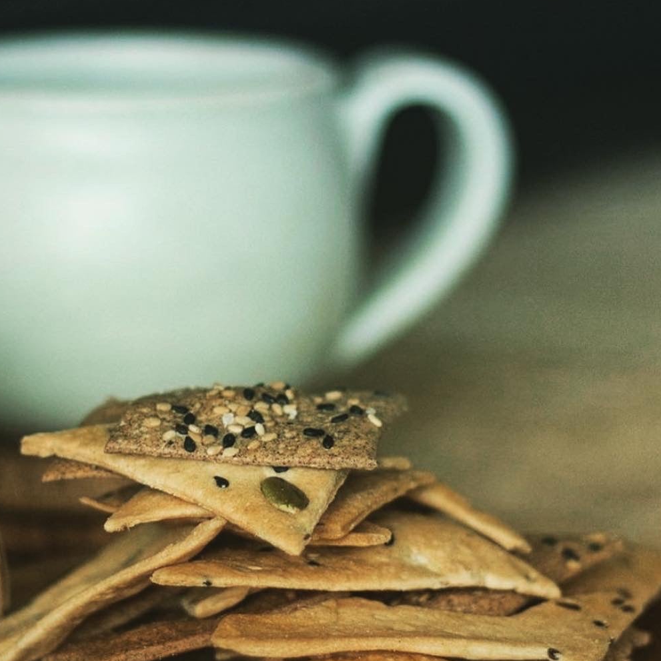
Tell me how far into the scene the mug rim at [124, 53] sits, measured from the camera.
(A) 29.7 cm (B) 44.8 cm
(B) 44.8 cm

What width must the gripper clear to close on the mug handle at [450, 196]?
(A) 5.9 cm (B) 3.1 cm
(B) 3.1 cm

What's farther from the viewpoint: the white ceramic mug at [157, 211] or the triangular cracker at [427, 632]?
(A) the white ceramic mug (B) the triangular cracker
(A) the white ceramic mug

Can you measure the triangular cracker at [427, 632] to the mug handle at [450, 196]?
(A) 31.1 cm (B) 8.4 cm (C) 60.0 cm (D) 16.1 cm
(D) 16.1 cm

